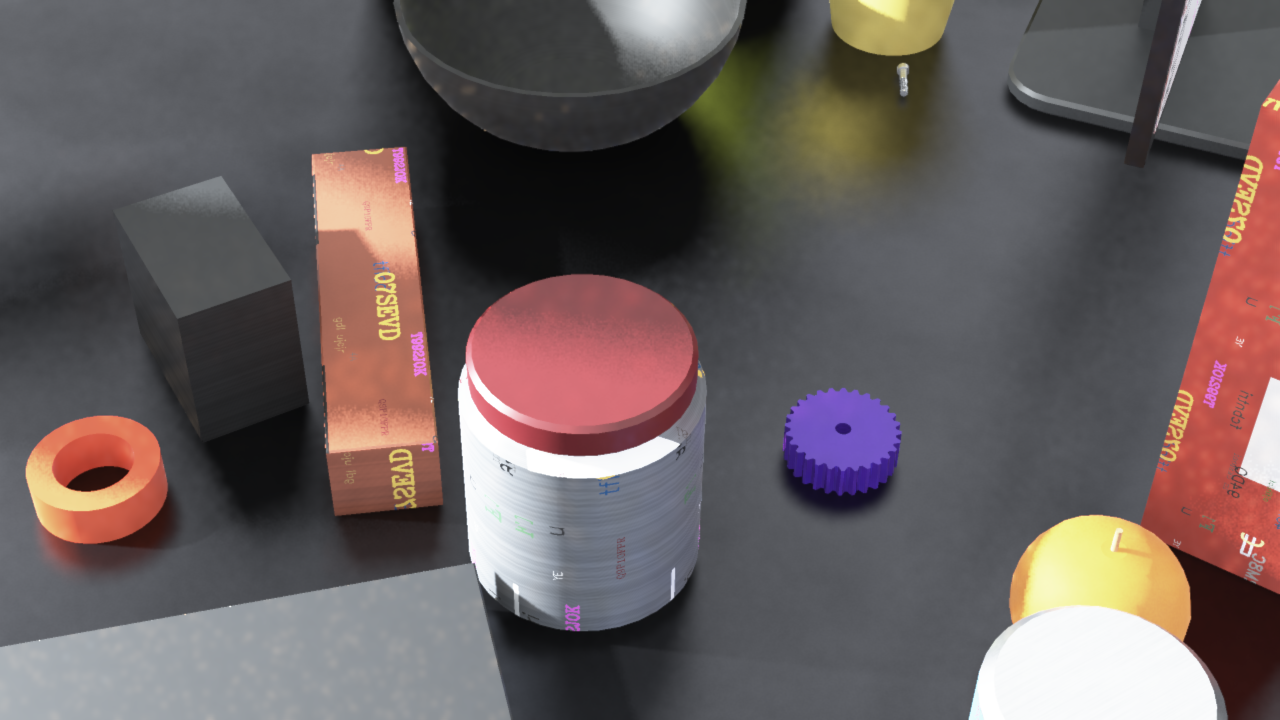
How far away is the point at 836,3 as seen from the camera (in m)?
1.004

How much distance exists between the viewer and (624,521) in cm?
68.2

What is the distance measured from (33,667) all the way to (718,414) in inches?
11.60

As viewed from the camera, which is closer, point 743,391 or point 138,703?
point 138,703

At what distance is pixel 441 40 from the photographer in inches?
38.01

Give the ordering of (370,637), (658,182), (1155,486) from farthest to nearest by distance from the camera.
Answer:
(658,182), (1155,486), (370,637)

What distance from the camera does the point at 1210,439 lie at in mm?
718

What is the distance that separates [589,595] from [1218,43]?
50.4 cm

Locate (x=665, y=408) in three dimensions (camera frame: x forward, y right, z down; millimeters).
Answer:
(662, 9, 17)

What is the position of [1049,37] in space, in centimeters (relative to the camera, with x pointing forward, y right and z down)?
(100.4, 21.4, -16.9)

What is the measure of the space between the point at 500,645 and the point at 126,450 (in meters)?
0.179

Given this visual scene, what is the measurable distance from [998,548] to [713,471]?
0.119m

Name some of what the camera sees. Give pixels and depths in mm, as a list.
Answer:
- bolt (903, 78): 984 mm

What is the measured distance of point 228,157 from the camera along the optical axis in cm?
93.7

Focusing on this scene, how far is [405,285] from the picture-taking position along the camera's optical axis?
81.3cm

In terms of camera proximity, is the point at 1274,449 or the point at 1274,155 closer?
the point at 1274,155

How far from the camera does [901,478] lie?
0.787m

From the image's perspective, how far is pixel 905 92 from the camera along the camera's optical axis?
0.978 m
